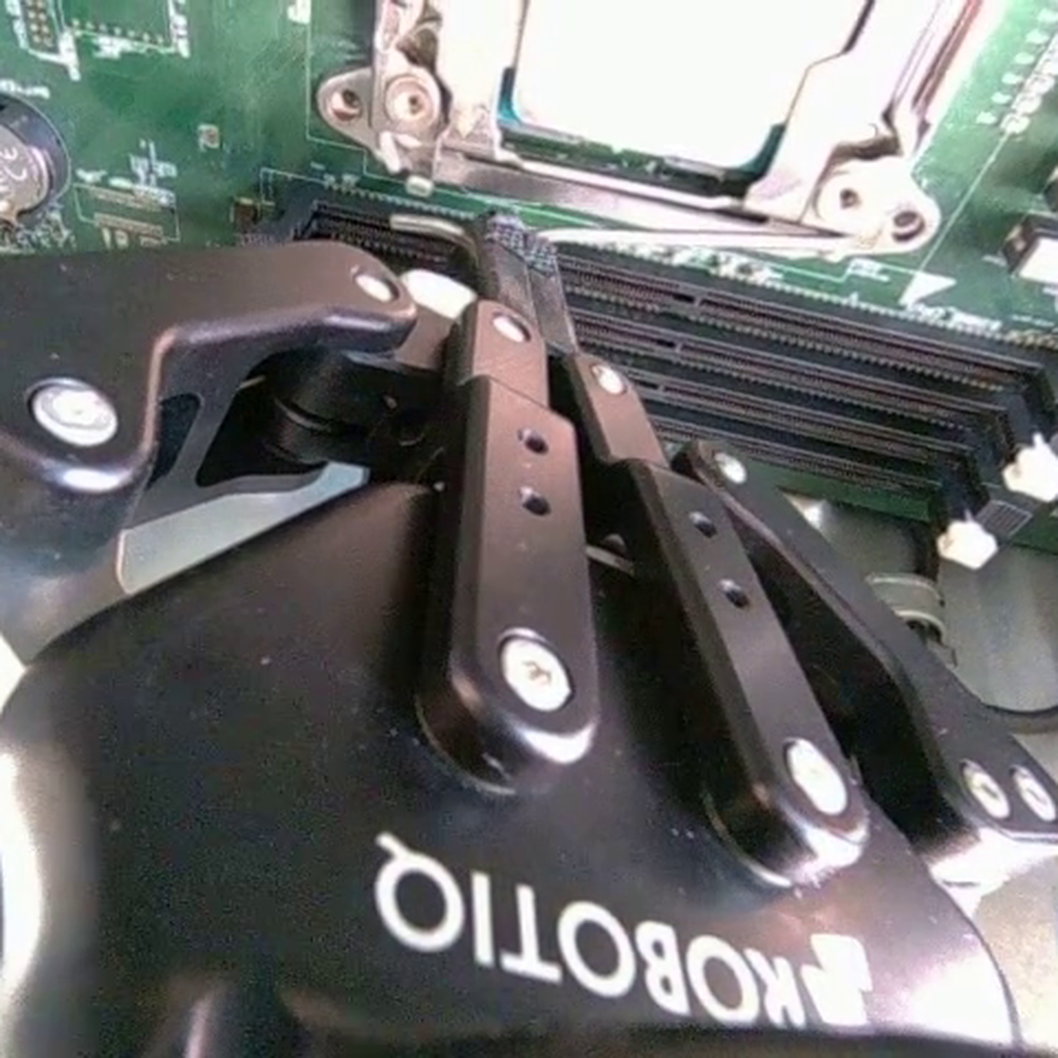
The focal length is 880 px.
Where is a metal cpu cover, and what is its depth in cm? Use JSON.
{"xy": [430, 100], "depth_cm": 13.7}
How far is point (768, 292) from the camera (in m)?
0.15
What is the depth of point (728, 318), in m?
0.16
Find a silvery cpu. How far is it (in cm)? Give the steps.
Location: (682, 60)
Edges: (512, 84), (799, 84)
Size in the image = 799 - 512 = 287 px
True size: about 4.0 cm
Depth = focal length * true size / size in the image = 880 * 4.0 / 287 = 12.3 cm
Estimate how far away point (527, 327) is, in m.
0.11
